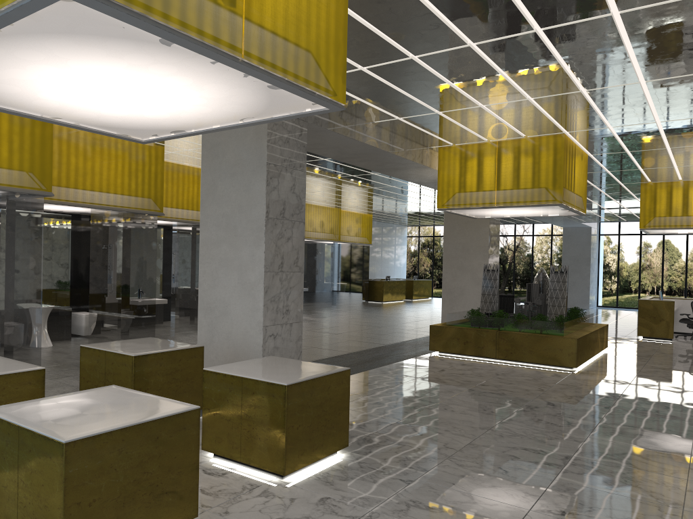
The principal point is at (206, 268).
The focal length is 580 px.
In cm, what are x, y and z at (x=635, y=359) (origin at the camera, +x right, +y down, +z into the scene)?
(1229, 263, 1657)

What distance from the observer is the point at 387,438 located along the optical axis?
333 inches

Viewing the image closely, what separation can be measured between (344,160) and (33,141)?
8189 mm

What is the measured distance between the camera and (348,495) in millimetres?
6328

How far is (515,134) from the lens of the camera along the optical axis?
47.5ft

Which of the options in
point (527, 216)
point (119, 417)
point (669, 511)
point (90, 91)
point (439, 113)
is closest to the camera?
point (119, 417)

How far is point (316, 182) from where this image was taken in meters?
24.0

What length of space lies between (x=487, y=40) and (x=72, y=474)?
325 inches

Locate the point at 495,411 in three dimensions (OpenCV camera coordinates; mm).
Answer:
(5104, 2533, 10222)

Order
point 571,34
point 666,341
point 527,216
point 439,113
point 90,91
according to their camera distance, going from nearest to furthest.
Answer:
1. point 90,91
2. point 571,34
3. point 439,113
4. point 527,216
5. point 666,341

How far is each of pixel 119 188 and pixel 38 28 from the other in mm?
11902

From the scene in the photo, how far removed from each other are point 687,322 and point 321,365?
22015 millimetres

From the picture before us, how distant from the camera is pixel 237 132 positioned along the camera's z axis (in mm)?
10997

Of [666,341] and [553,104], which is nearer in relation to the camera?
[553,104]

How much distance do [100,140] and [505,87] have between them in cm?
959

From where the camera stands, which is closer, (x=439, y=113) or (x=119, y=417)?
(x=119, y=417)

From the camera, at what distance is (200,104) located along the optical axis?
5.94m

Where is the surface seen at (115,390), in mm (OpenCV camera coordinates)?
(-958, 1282, 6062)

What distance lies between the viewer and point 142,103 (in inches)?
235

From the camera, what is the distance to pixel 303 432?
6870 millimetres

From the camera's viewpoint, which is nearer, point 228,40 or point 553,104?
point 228,40

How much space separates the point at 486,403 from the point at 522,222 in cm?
3648

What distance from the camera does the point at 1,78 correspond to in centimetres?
523
